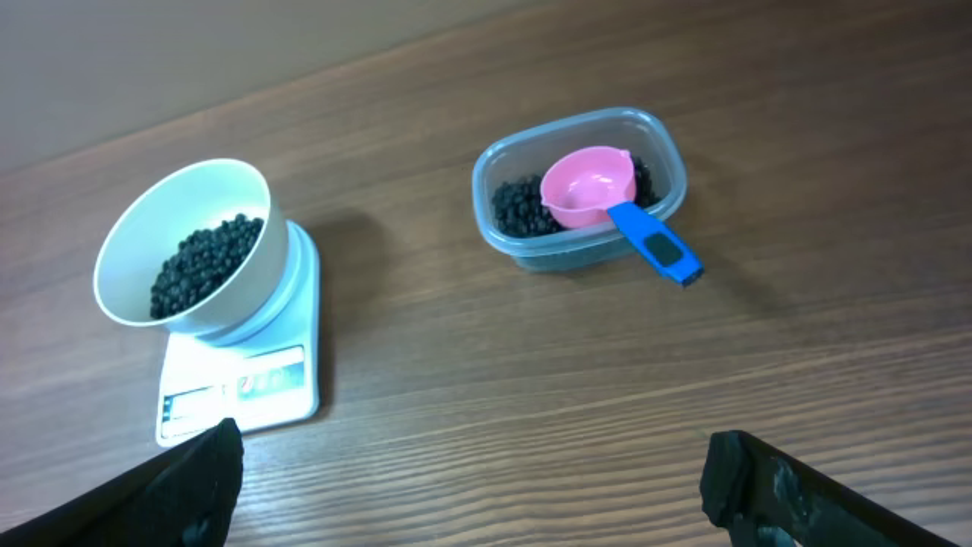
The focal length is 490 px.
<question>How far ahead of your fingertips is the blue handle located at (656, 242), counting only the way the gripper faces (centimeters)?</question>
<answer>23.0 cm</answer>
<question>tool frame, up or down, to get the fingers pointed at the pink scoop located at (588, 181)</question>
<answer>Down</answer>
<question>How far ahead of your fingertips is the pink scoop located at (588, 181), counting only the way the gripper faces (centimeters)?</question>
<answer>33.7 cm</answer>
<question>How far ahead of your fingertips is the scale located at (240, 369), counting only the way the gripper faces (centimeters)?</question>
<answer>28.5 cm</answer>
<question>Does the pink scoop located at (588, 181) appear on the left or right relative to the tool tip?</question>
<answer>Right</answer>
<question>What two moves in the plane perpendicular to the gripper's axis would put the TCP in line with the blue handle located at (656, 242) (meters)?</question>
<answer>Right 0.113 m, down 0.044 m</answer>
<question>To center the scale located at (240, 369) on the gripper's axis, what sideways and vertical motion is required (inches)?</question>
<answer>Left 8.4 in, down 7.4 in</answer>
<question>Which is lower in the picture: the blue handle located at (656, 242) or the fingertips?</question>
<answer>The fingertips</answer>
